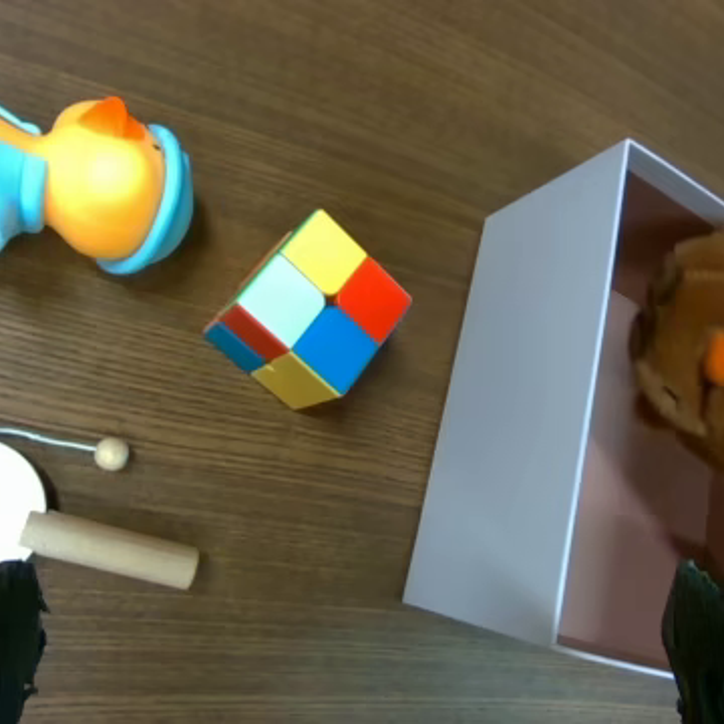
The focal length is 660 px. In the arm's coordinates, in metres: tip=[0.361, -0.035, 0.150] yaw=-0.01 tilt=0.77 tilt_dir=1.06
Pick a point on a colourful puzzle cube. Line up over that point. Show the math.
Colourful puzzle cube: at (310, 318)
Going straight down, the gripper lands at: (165, 533)
Gap right in the picture ≈ 0.037 m
Gap up in the picture ≈ 0.074 m
Picture right, in the arm's axes = (cos(yaw), sin(yaw)) = (cos(-0.01), sin(-0.01)) = (1.000, -0.010)
Picture up, in the arm's axes = (-sin(yaw), cos(yaw)) = (0.010, 1.000)
Move = gap right × picture right + gap up × picture up = 0.037 × (1.000, -0.010) + 0.074 × (0.010, 1.000) = (0.038, 0.074) m
Target = tip + move = (0.361, -0.035) + (0.038, 0.074) = (0.399, 0.039) m
Length of the move = √(0.038² + 0.074²) = 0.083 m
Lined up before the move (within 0.02 m)? 0.083 ≥ 0.02, so no
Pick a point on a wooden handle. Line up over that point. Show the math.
Wooden handle: at (79, 541)
Going straight down, the gripper lands at: (165, 533)
Gap right in the picture ≈ -0.029 m
Gap up in the picture ≈ -0.002 m
Picture right, in the arm's axes = (cos(yaw), sin(yaw)) = (cos(-0.01), sin(-0.01)) = (1.000, -0.010)
Picture up, in the arm's axes = (-sin(yaw), cos(yaw)) = (0.010, 1.000)
Move = gap right × picture right + gap up × picture up = -0.029 × (1.000, -0.010) + (-0.002) × (0.010, 1.000) = (-0.029, -0.002) m
Target = tip + move = (0.361, -0.035) + (-0.029, -0.002) = (0.332, -0.037) m
Length of the move = √((-0.029)² + (-0.002)²) = 0.029 m
Lined up before the move (within 0.02 m)? 0.029 ≥ 0.02, so no
